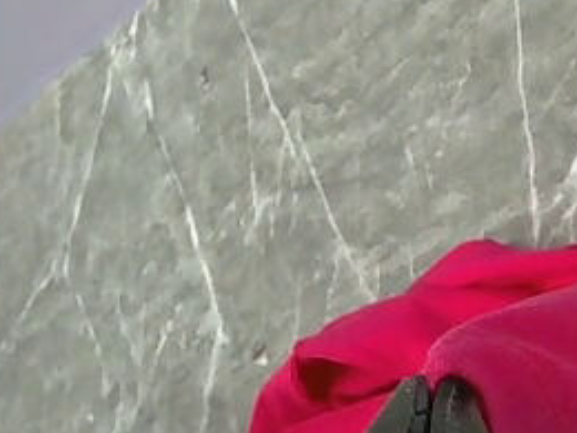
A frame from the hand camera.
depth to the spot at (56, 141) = 0.739 metres
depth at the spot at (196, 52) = 0.634 metres
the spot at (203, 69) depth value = 0.627 metres
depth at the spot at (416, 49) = 0.499 metres
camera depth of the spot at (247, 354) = 0.556 metres
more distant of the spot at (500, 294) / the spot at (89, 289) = the spot at (89, 289)
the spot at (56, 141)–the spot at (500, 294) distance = 0.454 metres
